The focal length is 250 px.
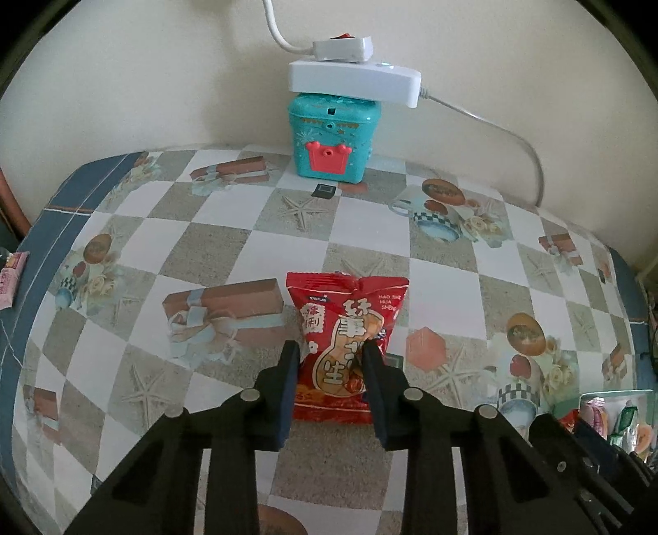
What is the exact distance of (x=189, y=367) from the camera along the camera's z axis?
14.1 cm

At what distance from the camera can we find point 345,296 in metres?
0.135

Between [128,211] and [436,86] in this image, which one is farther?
[128,211]

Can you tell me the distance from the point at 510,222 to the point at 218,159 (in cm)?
36.0

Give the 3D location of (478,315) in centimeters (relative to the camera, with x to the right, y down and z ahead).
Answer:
(11.7, 2.6, 17.2)

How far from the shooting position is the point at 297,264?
187 mm

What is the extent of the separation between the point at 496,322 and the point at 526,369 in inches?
1.92

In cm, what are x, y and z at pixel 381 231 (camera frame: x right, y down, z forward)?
(4.6, -4.3, 21.0)

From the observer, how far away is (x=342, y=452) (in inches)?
4.79

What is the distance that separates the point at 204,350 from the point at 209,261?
0.073m

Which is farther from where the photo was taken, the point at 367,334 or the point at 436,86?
the point at 436,86

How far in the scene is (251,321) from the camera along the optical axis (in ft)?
0.531

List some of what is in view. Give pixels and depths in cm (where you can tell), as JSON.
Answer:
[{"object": "white power strip", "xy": [354, 77], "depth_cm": 15.4}, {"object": "red peanut bag", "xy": [345, 329], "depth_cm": 12.1}, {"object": "teal toy box", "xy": [333, 140], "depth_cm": 19.8}, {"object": "pink snack", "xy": [12, 280]}]

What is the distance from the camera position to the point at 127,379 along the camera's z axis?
0.129 meters

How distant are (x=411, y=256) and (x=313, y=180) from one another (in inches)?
5.02

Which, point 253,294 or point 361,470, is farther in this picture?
point 253,294

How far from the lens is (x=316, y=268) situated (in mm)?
186

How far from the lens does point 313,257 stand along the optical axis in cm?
19.2
